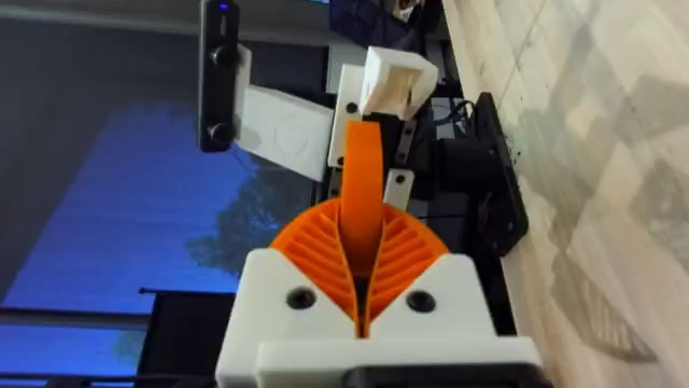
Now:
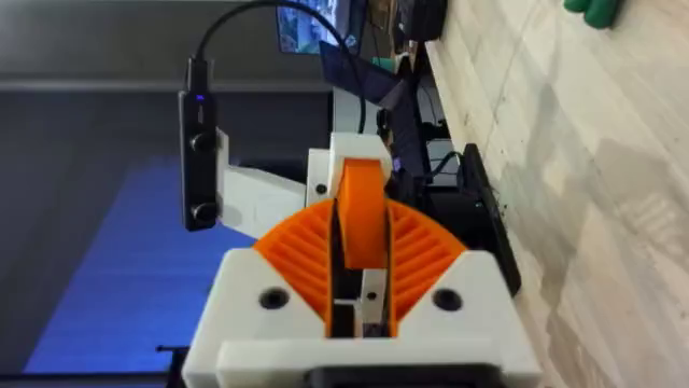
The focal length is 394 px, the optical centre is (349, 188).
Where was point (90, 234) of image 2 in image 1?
[73, 173]
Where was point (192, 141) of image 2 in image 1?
[213, 54]
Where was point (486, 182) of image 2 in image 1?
[499, 131]
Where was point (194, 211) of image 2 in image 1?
[210, 131]
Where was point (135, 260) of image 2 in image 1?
[118, 202]
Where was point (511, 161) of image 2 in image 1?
[531, 107]
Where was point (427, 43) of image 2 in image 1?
out of view
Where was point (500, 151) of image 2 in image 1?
[519, 98]
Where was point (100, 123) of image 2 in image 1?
[84, 58]
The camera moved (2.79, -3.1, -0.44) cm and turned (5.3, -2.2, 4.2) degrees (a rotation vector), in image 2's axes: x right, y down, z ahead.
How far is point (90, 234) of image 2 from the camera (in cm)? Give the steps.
Match in image 1: (73, 173)
Lens distortion: small
Corrected for the turn = (73, 173) rotated by (-5.3, 2.2, -4.2) degrees = (95, 229)
Shift in x = 95 - 90 = 5 px, too small to triangulate
Estimated depth ≈ 238.8 cm
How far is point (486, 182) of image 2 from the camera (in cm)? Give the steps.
Match in image 1: (499, 131)
Lens distortion: small
Corrected for the turn = (499, 131) rotated by (-5.3, 2.2, -4.2) degrees = (512, 156)
Shift in x = 512 - 486 = 26 px
Pixels from centre = 512 - 349 = 163 px
Depth = (focal length * move right - pixels from centre * move ahead) / shift = (394 * 2.79 - 163 * (-0.44)) / 26 = (1099.26 - (-71.72)) / 26 = 1170.98 / 26 = 45.0 cm
